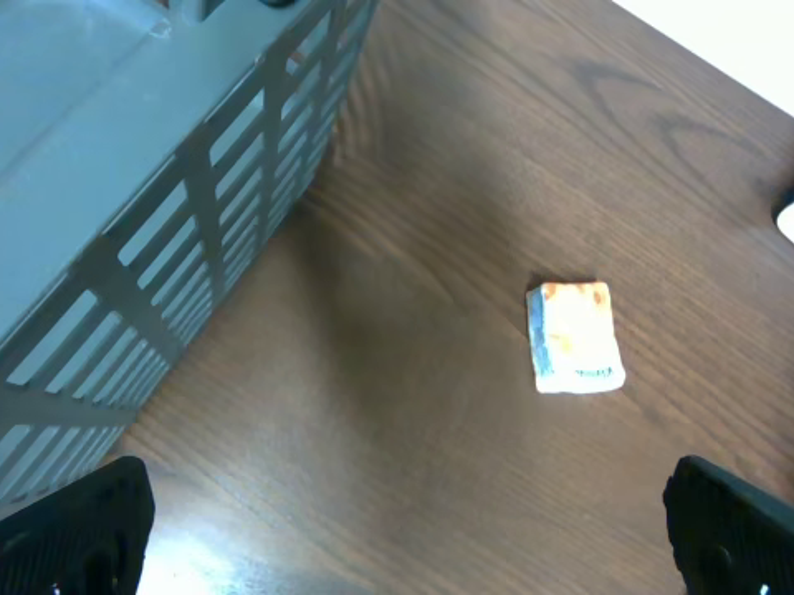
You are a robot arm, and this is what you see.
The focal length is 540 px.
The forward offset of the grey slatted basket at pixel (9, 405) from the gripper's fingertips along the tool axis is 37 millimetres.
Measured against the claw, the grey slatted basket lies left.
